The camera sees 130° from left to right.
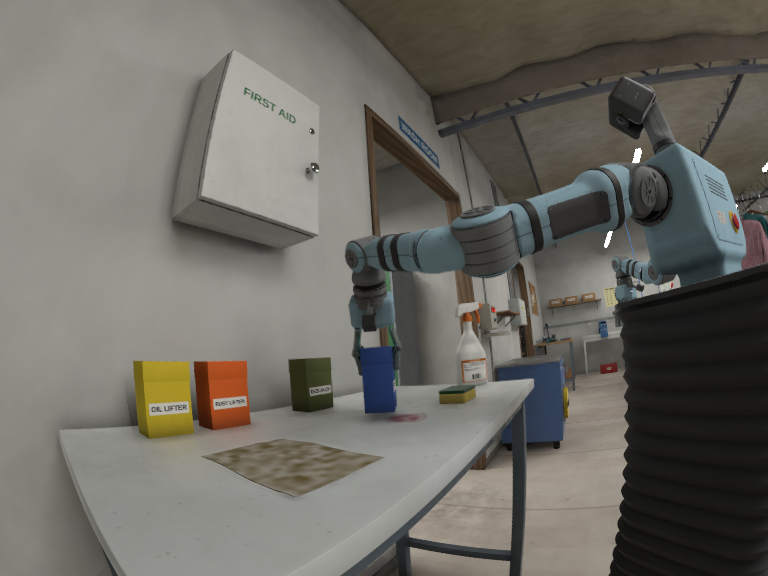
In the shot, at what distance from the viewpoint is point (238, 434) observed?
1.684 feet

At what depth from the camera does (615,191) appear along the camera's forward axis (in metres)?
0.403

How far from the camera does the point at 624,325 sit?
1.824 feet

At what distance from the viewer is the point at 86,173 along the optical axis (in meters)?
0.481

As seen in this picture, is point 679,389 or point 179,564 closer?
point 179,564

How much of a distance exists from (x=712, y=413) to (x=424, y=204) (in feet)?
11.202

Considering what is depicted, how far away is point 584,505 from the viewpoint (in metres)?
1.344

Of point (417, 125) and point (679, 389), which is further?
point (417, 125)

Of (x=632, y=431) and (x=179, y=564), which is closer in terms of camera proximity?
(x=179, y=564)

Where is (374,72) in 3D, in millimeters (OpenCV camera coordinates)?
(-57, -1284, 1735)

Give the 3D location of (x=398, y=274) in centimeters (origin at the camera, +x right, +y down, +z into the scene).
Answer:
(14.0, -13.0, 325.6)

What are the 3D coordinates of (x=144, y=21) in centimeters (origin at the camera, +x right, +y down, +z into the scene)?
(-66.6, -74.1, 56.0)

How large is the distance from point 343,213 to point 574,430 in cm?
301.4

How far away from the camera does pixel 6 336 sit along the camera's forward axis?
1.037 ft

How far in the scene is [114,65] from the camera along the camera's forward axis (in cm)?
51.0

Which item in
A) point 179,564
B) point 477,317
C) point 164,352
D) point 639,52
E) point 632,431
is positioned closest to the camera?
point 179,564

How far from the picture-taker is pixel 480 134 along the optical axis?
10.732 feet

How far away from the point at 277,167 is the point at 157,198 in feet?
1.009

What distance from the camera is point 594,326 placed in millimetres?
6510

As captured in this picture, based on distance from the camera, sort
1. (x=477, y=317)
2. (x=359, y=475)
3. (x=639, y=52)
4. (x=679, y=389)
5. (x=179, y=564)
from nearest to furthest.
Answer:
(x=179, y=564), (x=359, y=475), (x=679, y=389), (x=477, y=317), (x=639, y=52)

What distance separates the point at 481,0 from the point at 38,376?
260.4 centimetres

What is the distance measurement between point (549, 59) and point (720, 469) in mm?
2842

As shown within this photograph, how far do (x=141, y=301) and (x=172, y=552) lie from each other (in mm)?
588
